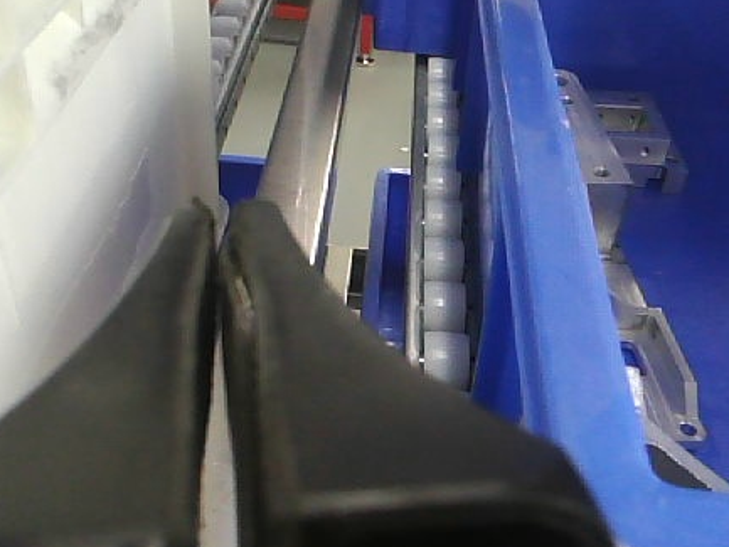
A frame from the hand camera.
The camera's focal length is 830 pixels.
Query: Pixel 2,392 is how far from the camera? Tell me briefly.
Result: Seen from the camera, pixel 2,392 lies at a depth of 202 millimetres.
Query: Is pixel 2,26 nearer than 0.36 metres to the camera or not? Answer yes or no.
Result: Yes
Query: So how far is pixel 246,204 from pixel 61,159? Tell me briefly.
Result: In the real scene, pixel 246,204 and pixel 61,159 are separated by 130 millimetres, point to point.
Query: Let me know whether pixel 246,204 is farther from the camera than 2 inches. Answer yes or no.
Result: Yes
